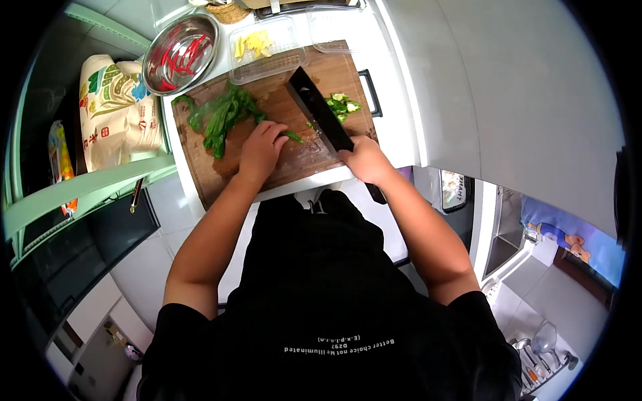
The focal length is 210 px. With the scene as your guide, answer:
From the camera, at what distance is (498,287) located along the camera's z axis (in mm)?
639

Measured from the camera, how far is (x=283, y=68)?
1.184 ft

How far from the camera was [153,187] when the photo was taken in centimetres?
117.7

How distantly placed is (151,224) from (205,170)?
1.02 metres

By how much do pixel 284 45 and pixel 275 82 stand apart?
107mm

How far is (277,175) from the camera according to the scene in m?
0.44

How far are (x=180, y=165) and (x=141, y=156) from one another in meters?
0.17

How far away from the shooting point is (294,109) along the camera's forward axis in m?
0.41

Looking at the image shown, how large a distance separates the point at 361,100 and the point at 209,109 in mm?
329

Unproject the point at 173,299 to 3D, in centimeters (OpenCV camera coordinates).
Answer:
(-19.2, 13.4, 20.0)

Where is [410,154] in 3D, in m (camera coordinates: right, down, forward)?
(0.243, -0.116, 0.490)

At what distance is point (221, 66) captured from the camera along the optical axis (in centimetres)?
37.7

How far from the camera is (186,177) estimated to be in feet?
1.43

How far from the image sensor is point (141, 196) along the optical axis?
3.122 feet

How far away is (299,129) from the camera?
421 millimetres

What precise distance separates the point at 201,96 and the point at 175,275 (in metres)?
0.37

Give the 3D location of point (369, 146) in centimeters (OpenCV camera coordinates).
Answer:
(8.7, -8.7, 33.0)
